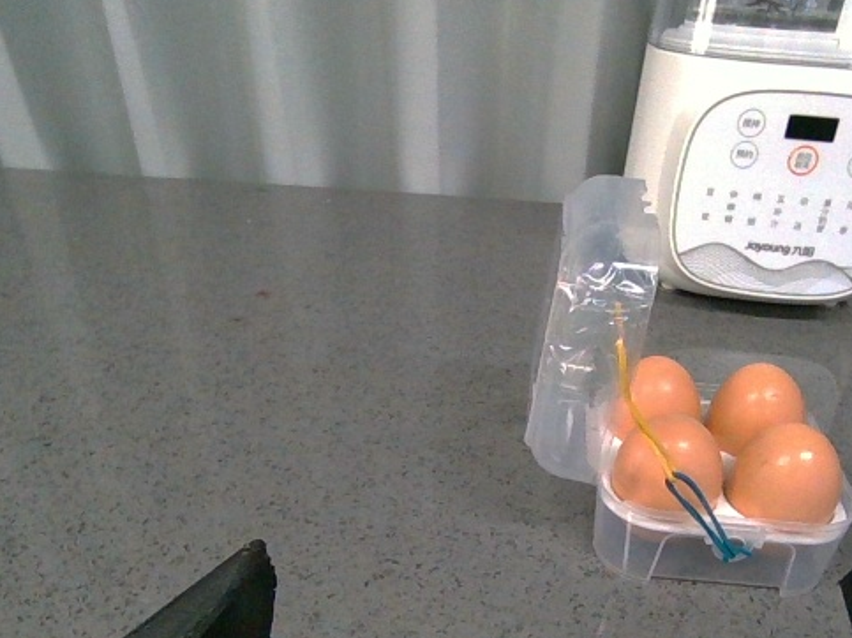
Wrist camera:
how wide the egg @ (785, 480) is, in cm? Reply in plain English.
Width-wise, the egg @ (785, 480) comes in at 3.9cm.
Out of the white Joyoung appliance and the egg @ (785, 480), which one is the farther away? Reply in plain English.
Measured from the camera, the farther of the white Joyoung appliance and the egg @ (785, 480) is the white Joyoung appliance.
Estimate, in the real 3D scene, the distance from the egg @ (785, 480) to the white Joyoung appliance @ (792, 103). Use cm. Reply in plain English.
The straight-line distance between the egg @ (785, 480) and the white Joyoung appliance @ (792, 103) is 29.5cm.
